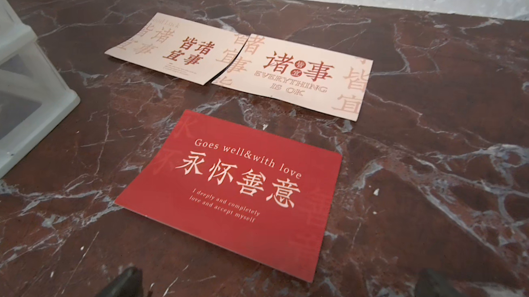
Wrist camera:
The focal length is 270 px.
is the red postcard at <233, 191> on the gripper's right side No
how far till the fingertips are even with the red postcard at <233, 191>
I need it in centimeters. Still 10 cm.
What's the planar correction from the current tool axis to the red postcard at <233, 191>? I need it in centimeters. Move 3 cm to the left and 4 cm down.
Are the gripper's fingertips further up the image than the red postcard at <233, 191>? No.
